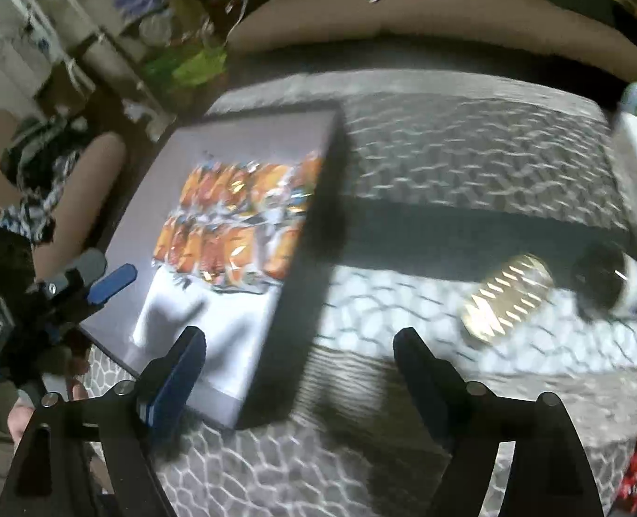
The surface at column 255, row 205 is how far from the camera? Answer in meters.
0.353 m
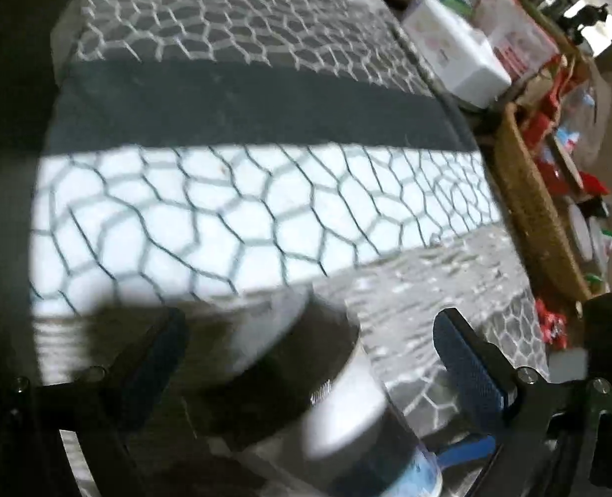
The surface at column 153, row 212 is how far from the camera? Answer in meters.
0.152 m
